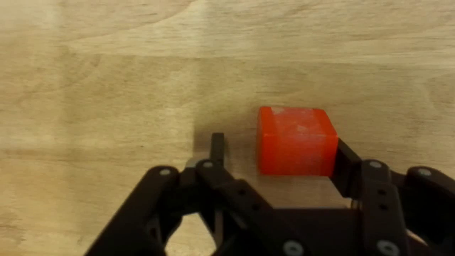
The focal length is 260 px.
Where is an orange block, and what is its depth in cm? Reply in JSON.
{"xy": [297, 142], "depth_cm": 13.6}
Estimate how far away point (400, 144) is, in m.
0.16
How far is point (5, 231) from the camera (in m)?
0.21
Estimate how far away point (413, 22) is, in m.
0.15
